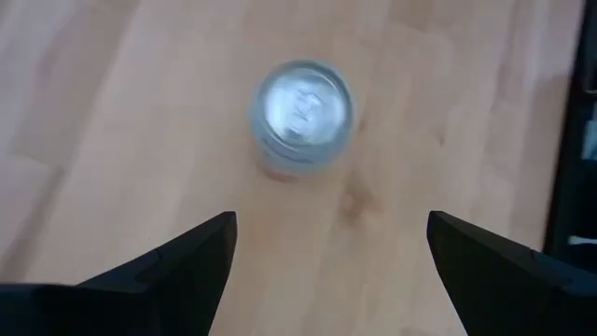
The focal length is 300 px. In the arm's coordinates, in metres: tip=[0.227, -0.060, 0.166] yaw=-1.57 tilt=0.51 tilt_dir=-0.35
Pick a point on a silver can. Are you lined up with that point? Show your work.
Silver can: pixel (301, 108)
Going straight down, the gripper lands at: (278, 215)
Gap right in the image ≈ 0.000 m
Gap up in the image ≈ 0.062 m
Image right, in the arm's axes = (cos(yaw), sin(yaw)) = (cos(-1.57), sin(-1.57)) = (0.001, -1.000)
Image up, in the arm's axes = (-sin(yaw), cos(yaw)) = (1.000, 0.001)
Move = gap right × image right + gap up × image up = 0.000 × (0.001, -1.000) + 0.062 × (1.000, 0.001) = (0.062, 0.000) m
Target = tip + move = (0.227, -0.060) + (0.062, 0.000) = (0.289, -0.060) m
Distance to move = √(0.062² + 0.000²) = 0.062 m
Lined up (within 0.02 m)? 0.062 ≥ 0.02, so no
